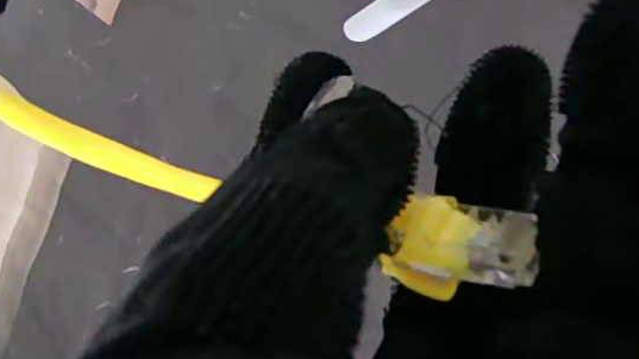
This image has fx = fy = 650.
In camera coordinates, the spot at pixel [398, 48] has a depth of 0.559m.
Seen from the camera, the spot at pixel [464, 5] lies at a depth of 0.521m.
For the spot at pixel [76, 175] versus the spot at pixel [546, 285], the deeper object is the spot at pixel [76, 175].
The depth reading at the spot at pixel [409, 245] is 0.115m.
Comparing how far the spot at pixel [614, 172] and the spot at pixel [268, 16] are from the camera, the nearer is the spot at pixel [614, 172].
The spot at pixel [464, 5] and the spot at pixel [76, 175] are 0.531m apart.
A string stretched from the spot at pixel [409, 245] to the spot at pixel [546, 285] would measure 0.025m.
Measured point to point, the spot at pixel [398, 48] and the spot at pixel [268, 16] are 0.153m apart.
